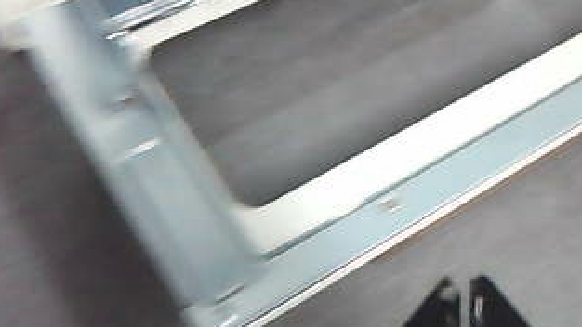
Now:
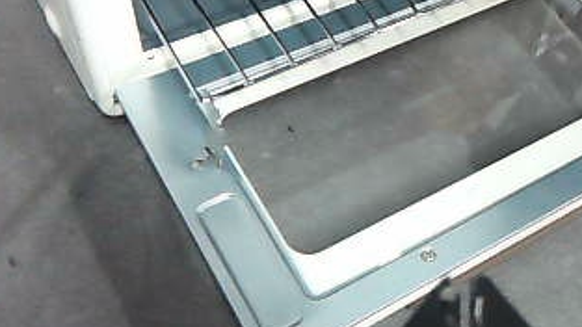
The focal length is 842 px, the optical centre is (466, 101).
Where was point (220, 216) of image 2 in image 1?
[148, 166]
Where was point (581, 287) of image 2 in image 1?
[563, 230]
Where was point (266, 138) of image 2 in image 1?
[203, 71]
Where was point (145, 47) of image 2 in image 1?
out of view
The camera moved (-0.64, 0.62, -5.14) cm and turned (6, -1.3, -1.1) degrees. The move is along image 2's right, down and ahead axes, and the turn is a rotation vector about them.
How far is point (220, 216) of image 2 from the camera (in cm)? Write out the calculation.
Same point in image 1: (148, 166)
Lens distortion: small
Without the rotation = (148, 166) rotated by (-6, 1.3, 1.1) degrees = (164, 249)
Disparity in x = 164 - 220 = -56 px
Pixels from centre = 164 - 466 = -302 px
Depth = (focal length * move right - pixels from centre * move ahead) / disparity = (842 * (-0.64) - (-302) * (-5.14)) / (-56) = (-538.88 - 1552.28) / (-56) = -2091.16 / (-56) = 37.3 cm
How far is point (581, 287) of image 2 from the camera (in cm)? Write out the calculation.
Same point in image 1: (563, 230)
Lens distortion: small
Without the rotation = (563, 230) rotated by (-6, 1.3, 1.1) degrees = (581, 325)
Disparity in y = 325 - 287 = 38 px
Pixels from centre = 325 - 101 = 224 px
Depth = (focal length * move down - pixels from centre * move ahead) / disparity = (842 * 0.62 - 224 * (-5.14)) / 38 = (522.04 - (-1151.36)) / 38 = 1673.4 / 38 = 44.0 cm
